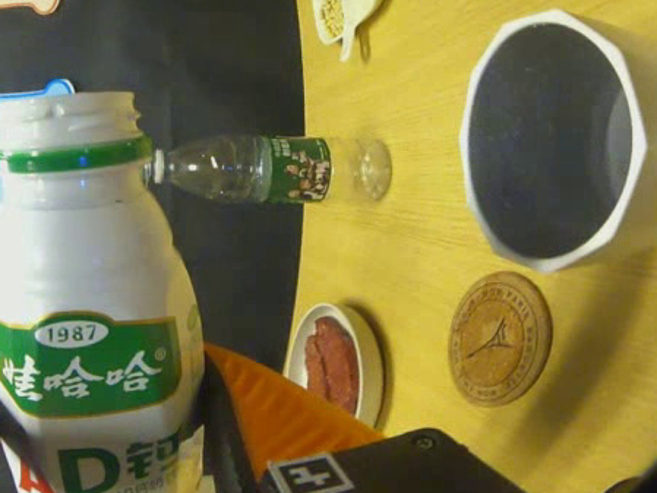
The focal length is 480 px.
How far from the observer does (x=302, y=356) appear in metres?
0.466

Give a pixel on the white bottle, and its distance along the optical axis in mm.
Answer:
(87,318), 88 mm

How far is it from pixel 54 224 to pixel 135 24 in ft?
2.416

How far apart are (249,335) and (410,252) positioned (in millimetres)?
446

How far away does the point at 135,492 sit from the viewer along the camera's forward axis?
10.7 centimetres

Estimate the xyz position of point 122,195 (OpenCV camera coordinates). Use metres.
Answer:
(-0.043, -0.012, 0.092)

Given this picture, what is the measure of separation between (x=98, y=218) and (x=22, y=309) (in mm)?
28

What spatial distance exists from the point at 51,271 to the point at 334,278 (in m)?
0.404

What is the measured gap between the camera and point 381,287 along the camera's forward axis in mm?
390

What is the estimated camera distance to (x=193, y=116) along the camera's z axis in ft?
2.268

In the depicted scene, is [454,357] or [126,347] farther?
[454,357]

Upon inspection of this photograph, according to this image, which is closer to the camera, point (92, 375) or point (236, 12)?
point (92, 375)

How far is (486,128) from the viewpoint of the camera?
13.9 centimetres

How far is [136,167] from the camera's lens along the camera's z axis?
0.308ft

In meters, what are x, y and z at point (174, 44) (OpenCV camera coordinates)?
(-0.226, -0.368, 0.671)

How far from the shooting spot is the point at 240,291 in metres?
0.724

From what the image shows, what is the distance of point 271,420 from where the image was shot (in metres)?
0.107

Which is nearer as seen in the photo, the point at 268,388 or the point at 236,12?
the point at 268,388
